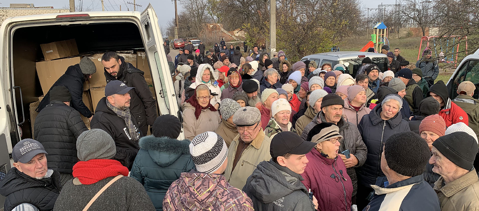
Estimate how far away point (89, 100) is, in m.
5.594
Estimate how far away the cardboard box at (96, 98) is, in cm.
546.1
